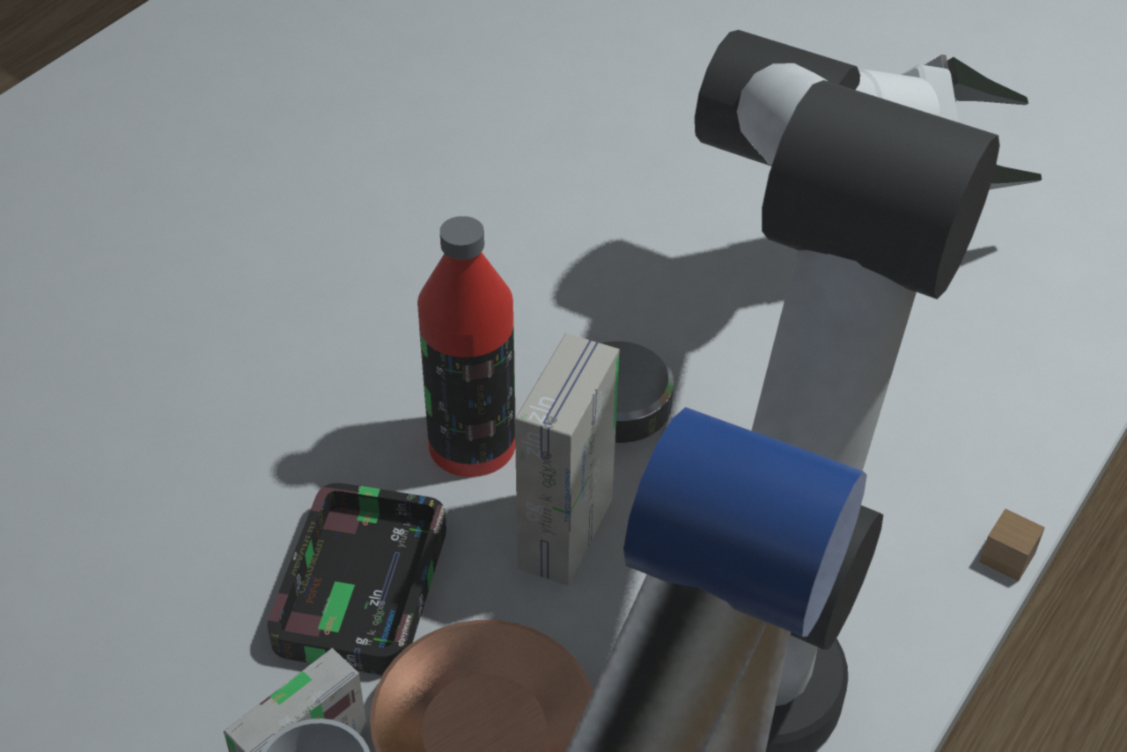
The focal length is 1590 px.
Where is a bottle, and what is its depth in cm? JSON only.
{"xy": [467, 356], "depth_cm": 111.3}
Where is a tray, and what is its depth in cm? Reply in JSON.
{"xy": [358, 577], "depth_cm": 113.7}
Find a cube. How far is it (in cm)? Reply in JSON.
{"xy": [1012, 544], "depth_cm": 112.8}
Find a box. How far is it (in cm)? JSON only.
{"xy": [565, 457], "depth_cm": 103.7}
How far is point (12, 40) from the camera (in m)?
3.101
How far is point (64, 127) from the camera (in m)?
1.501
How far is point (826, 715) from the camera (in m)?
1.026
